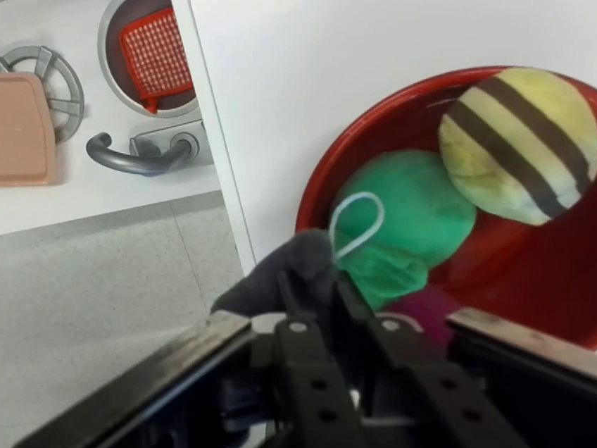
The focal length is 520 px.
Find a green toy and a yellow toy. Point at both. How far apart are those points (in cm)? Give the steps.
Green toy: at (418, 204), depth ≈ 23.0 cm
Yellow toy: at (521, 144), depth ≈ 17.9 cm
Offset across the image ≈ 2.3 cm
Depth offset = 23.0 - 17.9 = 5.1 cm
Distance = √(offset across the image² + depth offset²) = √(2.3² + 5.1²) = 5.6 cm
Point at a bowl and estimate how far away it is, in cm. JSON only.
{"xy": [581, 275], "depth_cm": 25.6}
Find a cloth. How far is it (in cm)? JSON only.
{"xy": [158, 56], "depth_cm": 68.3}
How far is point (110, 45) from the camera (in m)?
0.65
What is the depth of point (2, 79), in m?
0.66
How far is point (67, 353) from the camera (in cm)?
139.7
